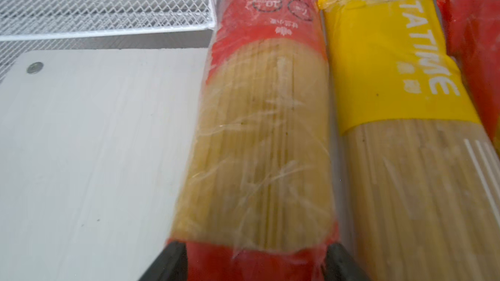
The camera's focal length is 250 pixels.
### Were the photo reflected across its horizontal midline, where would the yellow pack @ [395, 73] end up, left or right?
Right.

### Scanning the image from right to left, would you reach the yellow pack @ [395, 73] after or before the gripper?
Before.

